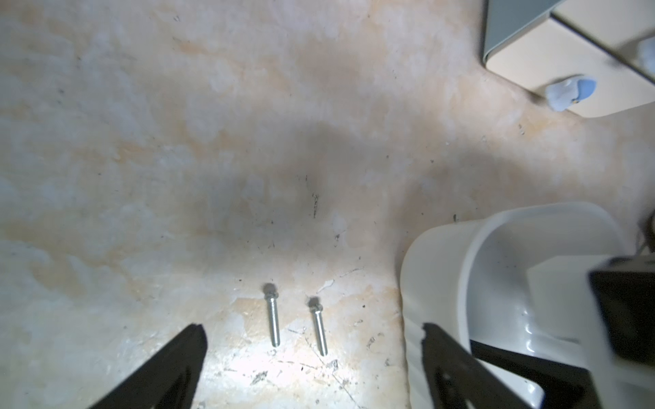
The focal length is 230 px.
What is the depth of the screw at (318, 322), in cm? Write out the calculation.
Physical size: about 3.5 cm
Edges: (316, 303), (322, 355)
Size in pixels = sqrt((322 - 316)^2 + (355 - 303)^2) = 52 px
Distance from the camera = focal length * physical size / size in pixels = 230 * 3.5 / 52 = 15.5 cm
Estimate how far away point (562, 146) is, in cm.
25.0
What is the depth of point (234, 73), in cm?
15.6
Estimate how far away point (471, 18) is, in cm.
22.3
